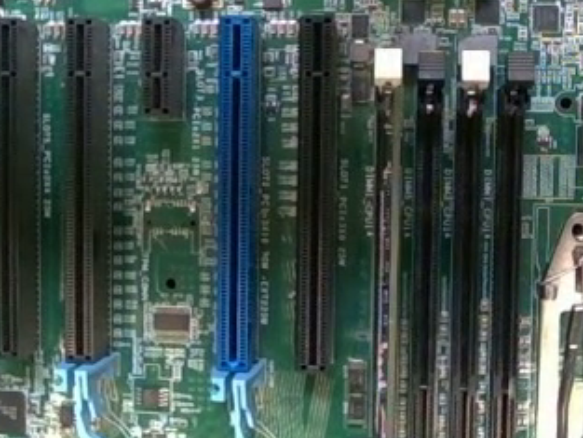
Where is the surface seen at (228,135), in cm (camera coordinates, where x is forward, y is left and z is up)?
(18.8, 1.6, 2.2)

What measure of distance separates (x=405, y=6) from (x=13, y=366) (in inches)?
5.72

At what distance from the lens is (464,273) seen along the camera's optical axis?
187mm

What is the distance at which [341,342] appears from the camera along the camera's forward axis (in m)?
0.196

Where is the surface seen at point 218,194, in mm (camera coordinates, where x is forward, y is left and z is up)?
(191, 19, 6)

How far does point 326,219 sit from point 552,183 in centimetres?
5.8

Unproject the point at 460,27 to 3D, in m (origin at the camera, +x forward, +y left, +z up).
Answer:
(0.185, -0.044, 0.049)

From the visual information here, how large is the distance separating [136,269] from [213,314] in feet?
0.079

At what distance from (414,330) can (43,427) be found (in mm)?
107

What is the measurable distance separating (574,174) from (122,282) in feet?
0.405

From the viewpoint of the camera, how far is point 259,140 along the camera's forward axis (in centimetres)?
19.4

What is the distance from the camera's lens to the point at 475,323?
0.617ft

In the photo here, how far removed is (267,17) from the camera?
192 mm

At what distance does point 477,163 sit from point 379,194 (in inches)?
1.04

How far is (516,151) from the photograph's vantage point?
18.2 centimetres

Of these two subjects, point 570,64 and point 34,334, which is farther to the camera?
point 34,334

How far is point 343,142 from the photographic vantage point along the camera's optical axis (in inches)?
7.54

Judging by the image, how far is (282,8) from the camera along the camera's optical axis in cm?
19.1

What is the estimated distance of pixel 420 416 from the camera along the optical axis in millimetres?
192
